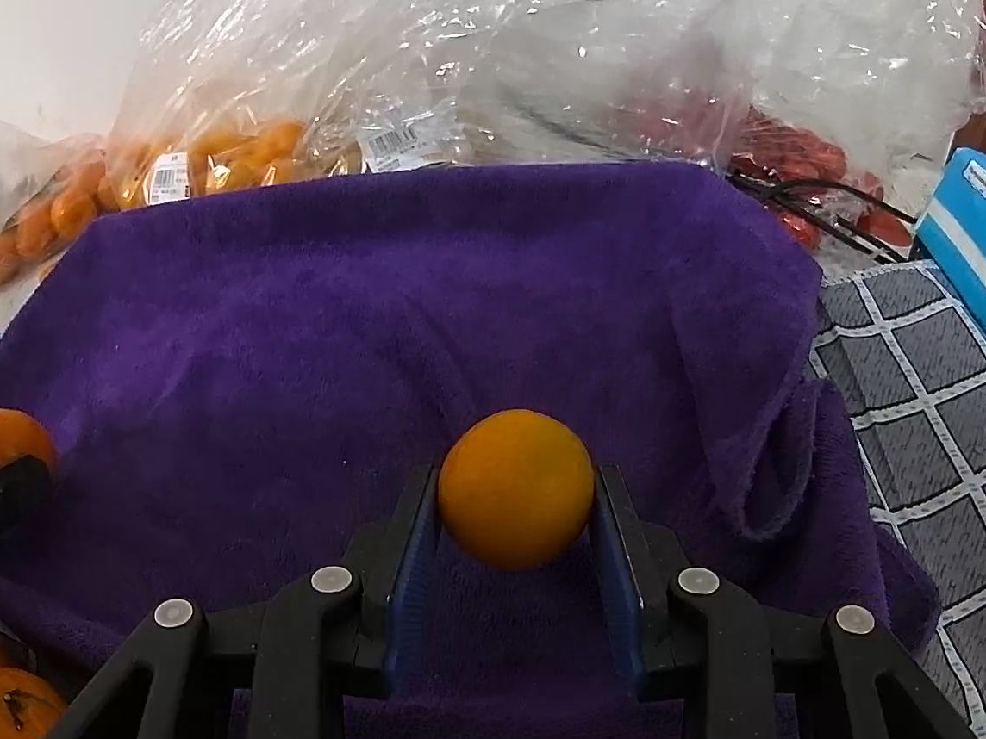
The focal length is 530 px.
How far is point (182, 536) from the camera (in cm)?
13.7
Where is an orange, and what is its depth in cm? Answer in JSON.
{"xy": [516, 487], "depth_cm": 10.0}
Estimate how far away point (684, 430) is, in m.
0.155
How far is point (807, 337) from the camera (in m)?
0.141
